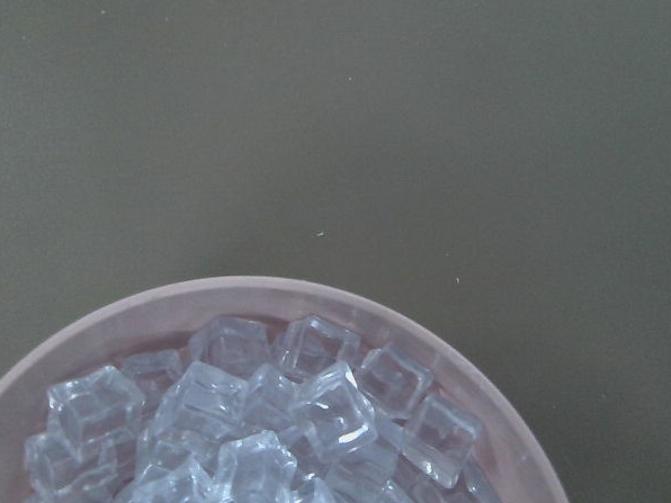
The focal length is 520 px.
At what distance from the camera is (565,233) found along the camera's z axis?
0.813 ft

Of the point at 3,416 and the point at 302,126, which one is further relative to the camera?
the point at 302,126

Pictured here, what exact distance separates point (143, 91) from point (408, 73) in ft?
0.436

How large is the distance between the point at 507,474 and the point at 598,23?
219 millimetres

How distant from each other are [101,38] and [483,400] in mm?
250

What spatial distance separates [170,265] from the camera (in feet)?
0.837

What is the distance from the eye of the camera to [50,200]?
26.1 centimetres

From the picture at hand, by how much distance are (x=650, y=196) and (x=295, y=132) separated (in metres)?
0.174

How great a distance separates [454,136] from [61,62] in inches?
7.96

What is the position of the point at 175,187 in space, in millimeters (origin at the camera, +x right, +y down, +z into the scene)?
(-79, -32, 259)

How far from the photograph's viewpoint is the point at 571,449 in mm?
237

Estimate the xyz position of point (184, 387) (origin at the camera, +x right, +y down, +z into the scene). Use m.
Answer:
(-0.053, 0.047, 0.184)

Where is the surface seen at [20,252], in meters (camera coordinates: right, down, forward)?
(-0.154, 0.001, 0.259)

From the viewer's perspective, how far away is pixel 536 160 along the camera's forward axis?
0.252 m

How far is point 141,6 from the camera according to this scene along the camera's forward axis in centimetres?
27.0

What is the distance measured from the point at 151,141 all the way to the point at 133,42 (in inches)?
2.10

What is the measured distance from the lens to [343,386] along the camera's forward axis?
18.0 cm

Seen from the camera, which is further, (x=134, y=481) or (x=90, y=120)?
(x=90, y=120)

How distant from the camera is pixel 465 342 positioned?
0.244 m

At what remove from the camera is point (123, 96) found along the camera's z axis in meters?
0.265
